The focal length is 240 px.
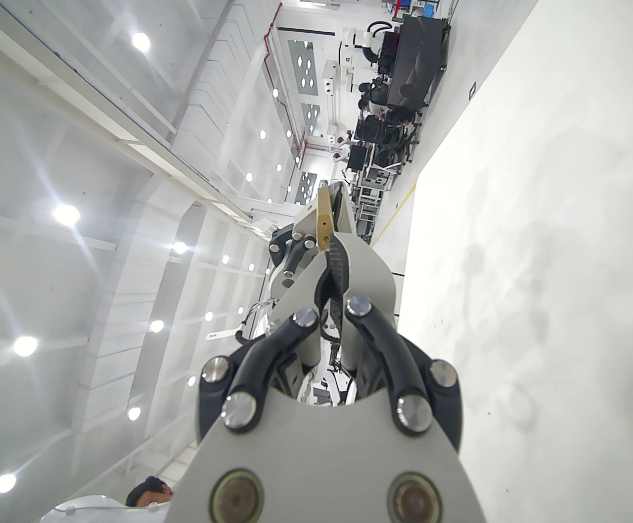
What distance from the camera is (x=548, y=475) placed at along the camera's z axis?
133mm

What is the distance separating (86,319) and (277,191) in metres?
4.63

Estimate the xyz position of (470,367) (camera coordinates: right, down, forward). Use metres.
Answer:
(0.159, 0.128, 0.252)

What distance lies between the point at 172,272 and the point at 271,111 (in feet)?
13.74

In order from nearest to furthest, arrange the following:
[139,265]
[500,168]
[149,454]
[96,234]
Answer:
1. [500,168]
2. [96,234]
3. [139,265]
4. [149,454]

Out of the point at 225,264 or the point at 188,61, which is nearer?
the point at 188,61

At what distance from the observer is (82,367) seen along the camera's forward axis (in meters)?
2.68

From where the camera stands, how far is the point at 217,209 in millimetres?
4430

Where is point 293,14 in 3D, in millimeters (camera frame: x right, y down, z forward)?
(-617, -4647, 4410)

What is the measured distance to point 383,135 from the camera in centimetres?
394.1

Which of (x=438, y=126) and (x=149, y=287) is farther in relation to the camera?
(x=149, y=287)

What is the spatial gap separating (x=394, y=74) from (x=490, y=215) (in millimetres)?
3705

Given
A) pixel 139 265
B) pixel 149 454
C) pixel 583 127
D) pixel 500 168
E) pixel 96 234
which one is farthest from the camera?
pixel 149 454

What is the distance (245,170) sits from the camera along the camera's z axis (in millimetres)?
5143

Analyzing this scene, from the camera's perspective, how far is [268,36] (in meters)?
4.50

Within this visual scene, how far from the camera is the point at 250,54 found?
166.15 inches

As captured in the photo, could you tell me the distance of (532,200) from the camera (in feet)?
0.67

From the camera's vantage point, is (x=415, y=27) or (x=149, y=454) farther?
(x=149, y=454)

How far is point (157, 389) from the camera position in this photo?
12.074ft

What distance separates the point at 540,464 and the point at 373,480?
0.630 feet

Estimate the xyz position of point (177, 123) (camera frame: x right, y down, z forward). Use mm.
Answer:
(-2206, -1897, 3399)

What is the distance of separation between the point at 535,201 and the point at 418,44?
3.79 m

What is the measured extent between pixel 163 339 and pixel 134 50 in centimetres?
407.8
